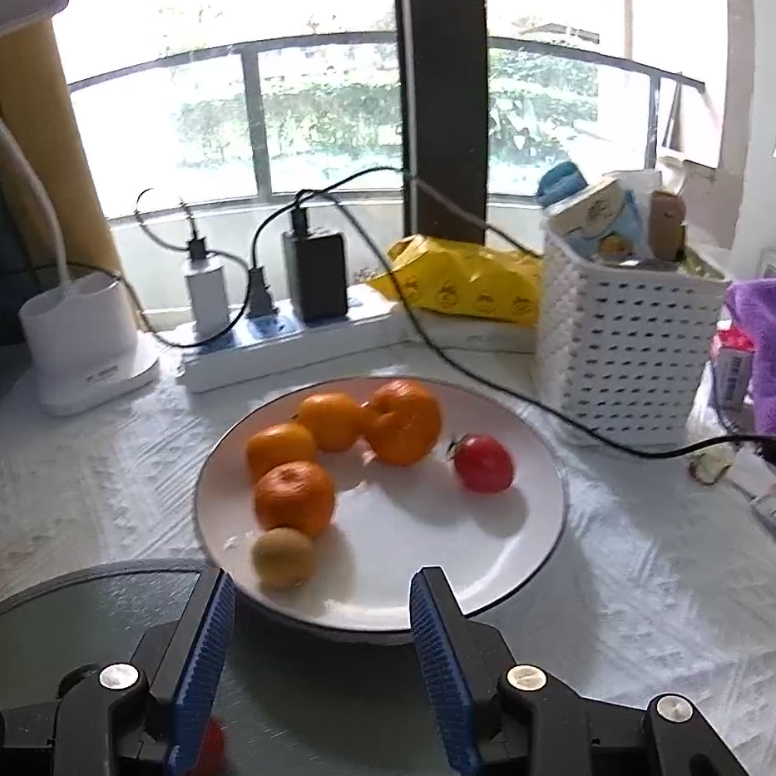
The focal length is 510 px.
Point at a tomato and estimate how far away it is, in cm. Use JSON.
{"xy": [482, 462], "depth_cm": 24.2}
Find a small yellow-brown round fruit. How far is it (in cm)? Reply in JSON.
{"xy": [284, 553], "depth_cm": 20.7}
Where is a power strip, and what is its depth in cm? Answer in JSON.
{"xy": [274, 343], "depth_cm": 36.3}
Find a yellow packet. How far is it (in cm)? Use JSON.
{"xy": [441, 275], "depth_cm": 35.7}
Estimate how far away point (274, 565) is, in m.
0.207
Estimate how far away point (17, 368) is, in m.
0.421
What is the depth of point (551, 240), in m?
0.269
